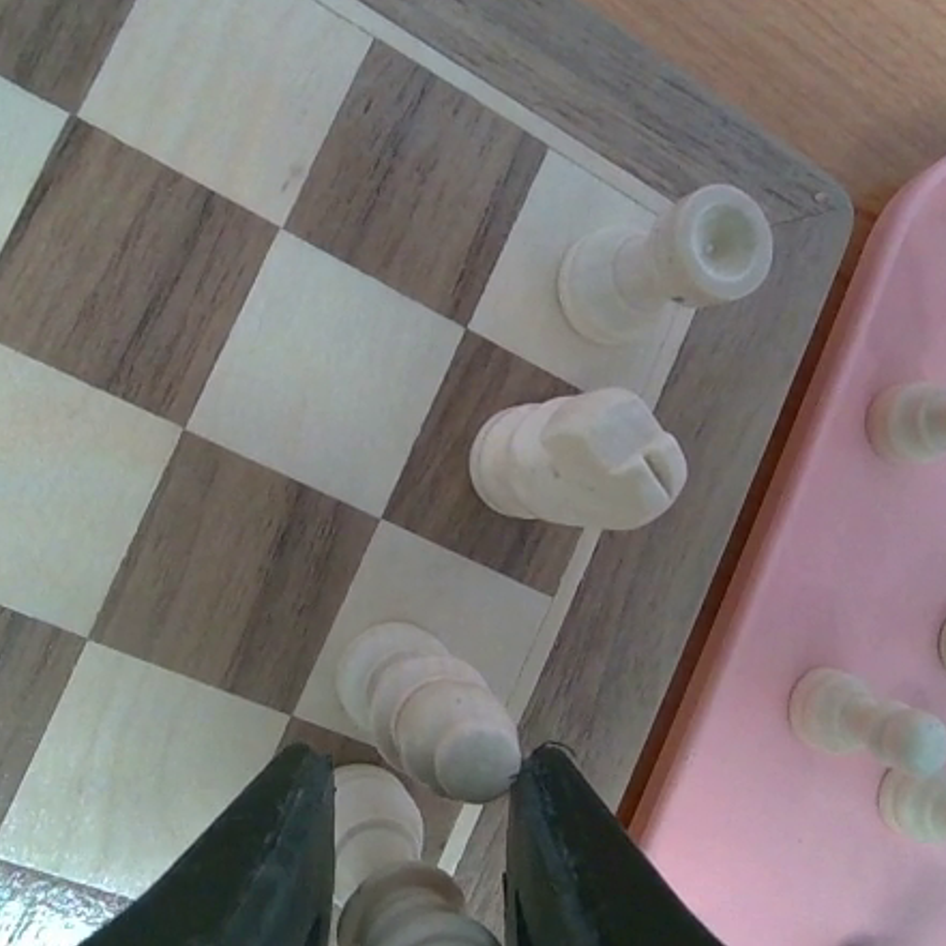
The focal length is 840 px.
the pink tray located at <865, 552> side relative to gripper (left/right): right
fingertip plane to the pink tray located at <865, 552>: 8.0 cm
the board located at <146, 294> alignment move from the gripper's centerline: left by 3.8 cm, then up by 4.8 cm
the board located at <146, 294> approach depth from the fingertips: 4.0 cm
